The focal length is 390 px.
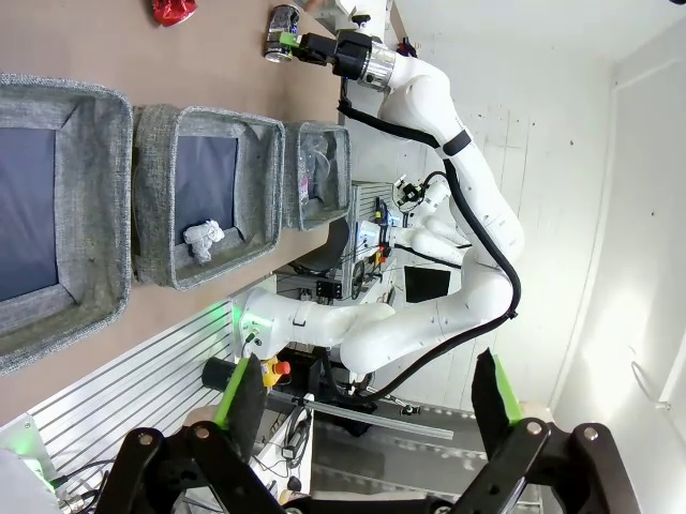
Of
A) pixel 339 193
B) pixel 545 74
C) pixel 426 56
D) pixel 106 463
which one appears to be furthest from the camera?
pixel 426 56

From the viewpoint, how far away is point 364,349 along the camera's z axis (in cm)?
86.8

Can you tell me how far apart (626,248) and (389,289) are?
191.4cm

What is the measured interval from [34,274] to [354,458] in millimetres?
3560

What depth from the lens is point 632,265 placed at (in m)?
2.322

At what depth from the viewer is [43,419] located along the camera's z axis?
0.427 metres

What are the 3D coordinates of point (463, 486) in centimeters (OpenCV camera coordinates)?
(100.3, 195.5, 289.4)

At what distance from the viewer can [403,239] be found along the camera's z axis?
211.4 cm

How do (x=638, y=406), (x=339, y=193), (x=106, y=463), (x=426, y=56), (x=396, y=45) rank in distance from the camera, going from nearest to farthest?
1. (x=106, y=463)
2. (x=339, y=193)
3. (x=638, y=406)
4. (x=396, y=45)
5. (x=426, y=56)

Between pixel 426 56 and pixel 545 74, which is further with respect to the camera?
pixel 426 56

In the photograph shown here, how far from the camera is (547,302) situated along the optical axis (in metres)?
3.377

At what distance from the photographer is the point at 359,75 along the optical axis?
0.674 m

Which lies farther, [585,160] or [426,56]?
[426,56]

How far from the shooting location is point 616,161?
2705 mm

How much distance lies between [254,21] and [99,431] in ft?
2.566

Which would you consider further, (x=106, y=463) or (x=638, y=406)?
(x=638, y=406)

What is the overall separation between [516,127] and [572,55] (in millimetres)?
921

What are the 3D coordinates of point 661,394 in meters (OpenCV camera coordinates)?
(1.748, 0.738, 1.565)

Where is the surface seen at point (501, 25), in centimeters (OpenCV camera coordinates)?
(126.6, -196.8, 263.0)

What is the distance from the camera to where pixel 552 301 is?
3359 mm

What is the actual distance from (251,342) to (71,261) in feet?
2.312

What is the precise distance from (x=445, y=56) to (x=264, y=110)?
3.070 meters

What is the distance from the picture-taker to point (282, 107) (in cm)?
75.8
